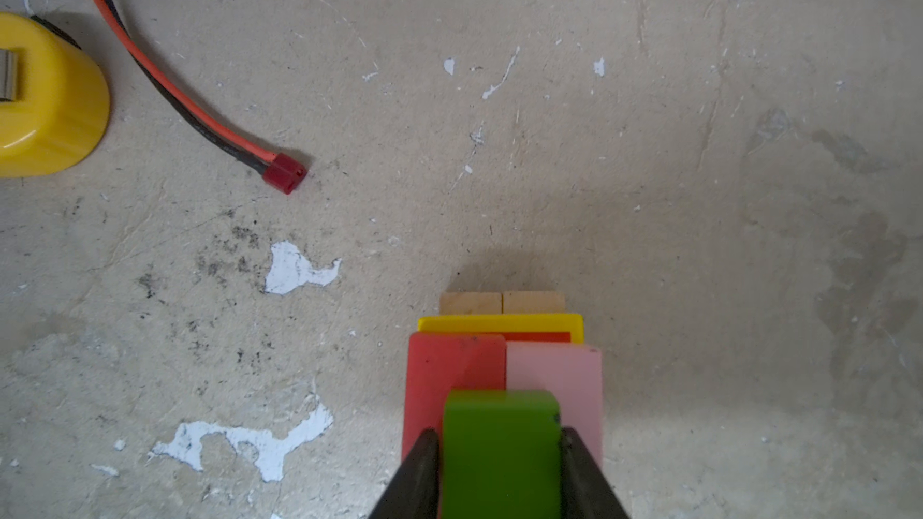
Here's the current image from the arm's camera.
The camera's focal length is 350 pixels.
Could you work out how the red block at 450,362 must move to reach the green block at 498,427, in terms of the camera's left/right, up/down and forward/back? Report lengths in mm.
14 to the right; 10 down; 16 back
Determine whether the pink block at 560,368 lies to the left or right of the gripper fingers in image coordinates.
right
